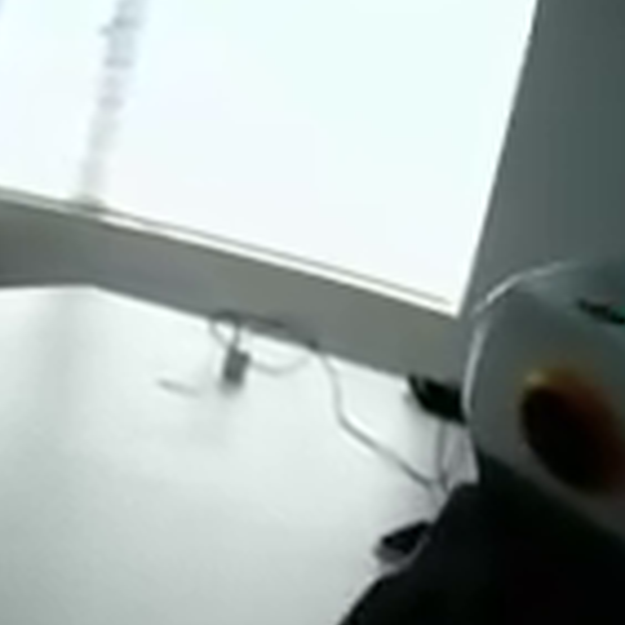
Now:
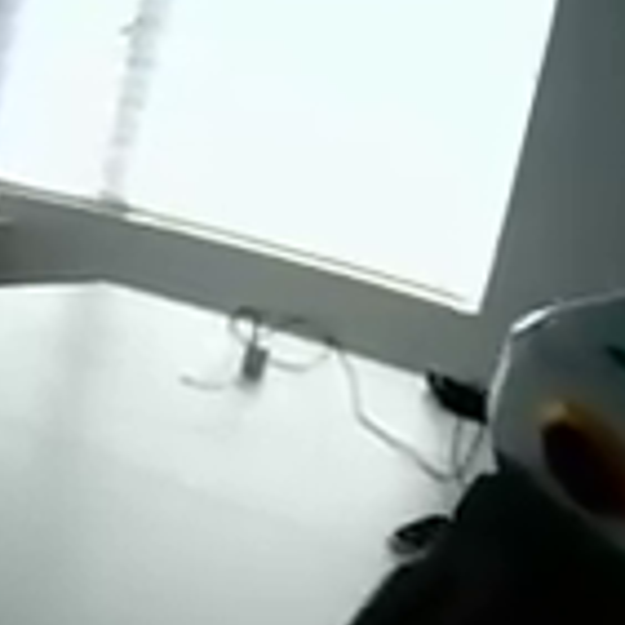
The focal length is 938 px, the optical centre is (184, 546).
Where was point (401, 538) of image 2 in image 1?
[386, 545]
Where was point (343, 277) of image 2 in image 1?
[323, 279]
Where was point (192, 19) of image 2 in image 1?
[171, 21]
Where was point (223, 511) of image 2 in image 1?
[206, 519]
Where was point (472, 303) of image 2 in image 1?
[452, 305]
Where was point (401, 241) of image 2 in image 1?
[380, 244]
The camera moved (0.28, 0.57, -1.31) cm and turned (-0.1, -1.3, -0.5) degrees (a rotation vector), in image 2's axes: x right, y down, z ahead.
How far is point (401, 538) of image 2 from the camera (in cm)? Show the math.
In image 1: (386, 545)
Lens distortion: small
Without the rotation = (386, 545) rotated by (0.1, 1.3, 0.5) degrees = (408, 545)
Parallax in x = 408 - 401 = 7 px, too small to triangulate
Depth ~ 91.3 cm
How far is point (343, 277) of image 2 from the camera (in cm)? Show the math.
In image 1: (323, 279)
Lens distortion: too large to triangulate
Depth ~ 242.8 cm
